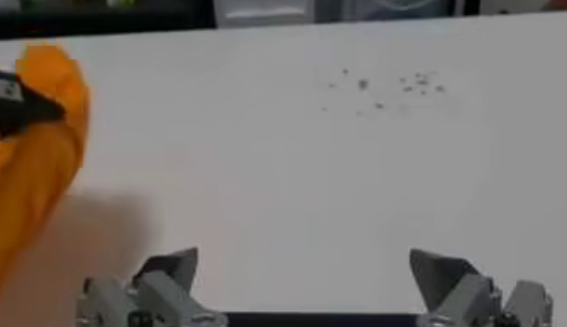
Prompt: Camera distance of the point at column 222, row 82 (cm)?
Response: 54.0

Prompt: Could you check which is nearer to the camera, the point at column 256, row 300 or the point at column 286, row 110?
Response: point at column 256, row 300

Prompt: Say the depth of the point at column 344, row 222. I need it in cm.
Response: 36.8

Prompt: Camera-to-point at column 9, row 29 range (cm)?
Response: 196.9

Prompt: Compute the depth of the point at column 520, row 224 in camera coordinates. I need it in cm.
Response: 35.7

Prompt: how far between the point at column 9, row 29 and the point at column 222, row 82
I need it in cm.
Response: 174.9

